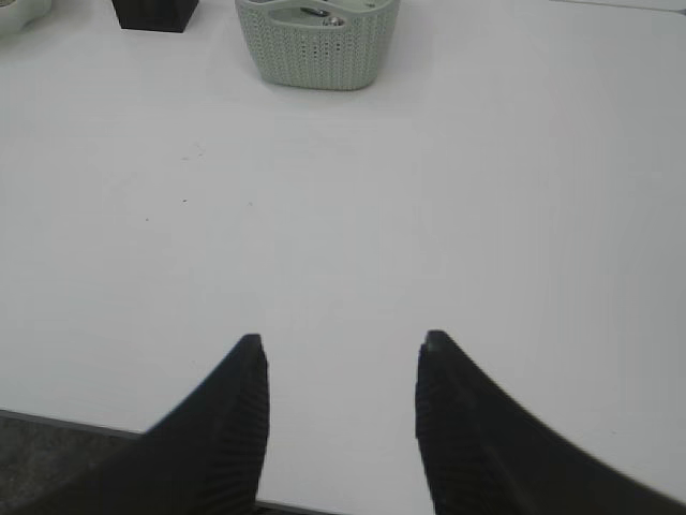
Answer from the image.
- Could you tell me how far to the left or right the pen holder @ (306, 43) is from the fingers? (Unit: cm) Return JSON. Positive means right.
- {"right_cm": -2.3}
